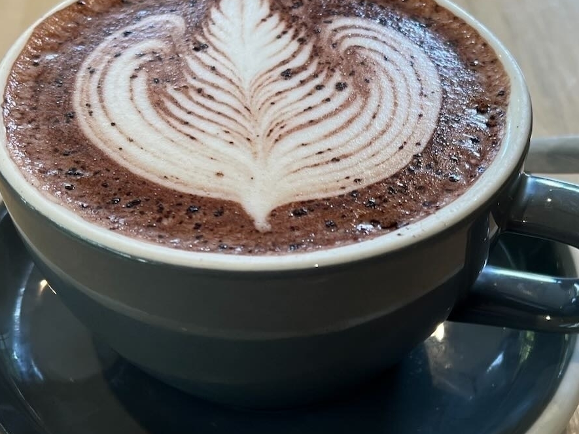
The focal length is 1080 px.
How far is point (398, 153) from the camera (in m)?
0.22
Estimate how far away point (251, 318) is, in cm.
19.8
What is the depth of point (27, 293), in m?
0.26
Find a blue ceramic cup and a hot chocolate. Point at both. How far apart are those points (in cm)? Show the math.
Blue ceramic cup: pixel (327, 288), depth ≈ 19.5 cm
Hot chocolate: pixel (254, 103), depth ≈ 23.3 cm
Difference in the image plane ≈ 4.2 cm
Depth difference = 23.3 - 19.5 = 3.8 cm
Straight-line distance = √(difference in the image plane² + depth difference²) = √(4.2² + 3.8²) = 5.7 cm
